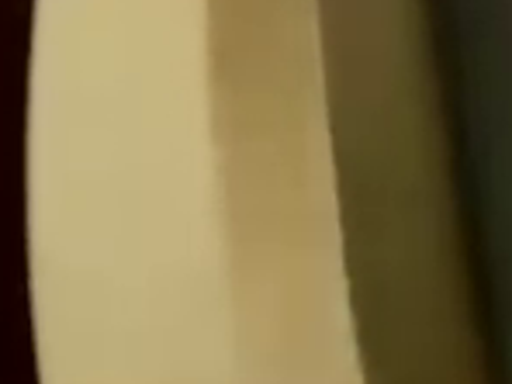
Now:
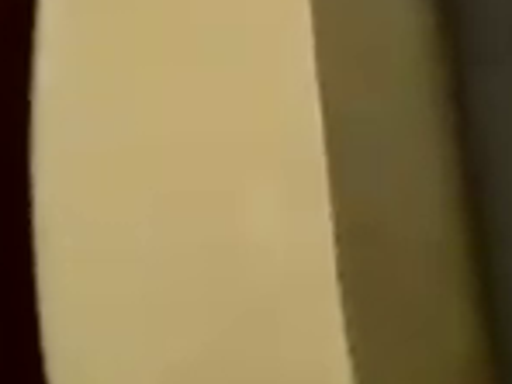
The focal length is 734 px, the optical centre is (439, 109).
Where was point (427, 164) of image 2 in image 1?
[421, 167]
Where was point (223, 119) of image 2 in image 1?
[218, 131]
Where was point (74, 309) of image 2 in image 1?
[69, 319]
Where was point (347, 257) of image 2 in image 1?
[350, 244]
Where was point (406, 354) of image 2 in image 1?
[405, 344]
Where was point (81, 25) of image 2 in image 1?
[77, 40]
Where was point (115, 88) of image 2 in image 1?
[112, 101]
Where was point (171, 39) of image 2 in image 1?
[167, 53]
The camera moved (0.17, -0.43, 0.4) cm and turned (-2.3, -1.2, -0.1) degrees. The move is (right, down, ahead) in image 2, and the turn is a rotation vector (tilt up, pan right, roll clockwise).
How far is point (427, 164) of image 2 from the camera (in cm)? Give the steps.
In image 1: (421, 167)
Lens distortion: small
Without the rotation = (421, 167) rotated by (2.3, 1.2, 0.1) degrees = (436, 137)
Shift in y = 137 - 164 = -27 px
Pixels from centre = 137 - 109 = 28 px
Depth = (focal length · move down - pixels from centre · move ahead) / shift = (734 · (-0.43) - 28 · 0.4) / (-27) = (-315.62 - 11.2) / (-27) = -326.82 / (-27) = 12.1 cm
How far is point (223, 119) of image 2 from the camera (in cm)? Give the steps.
In image 1: (218, 131)
Lens distortion: too large to triangulate
Depth ≈ 17.7 cm
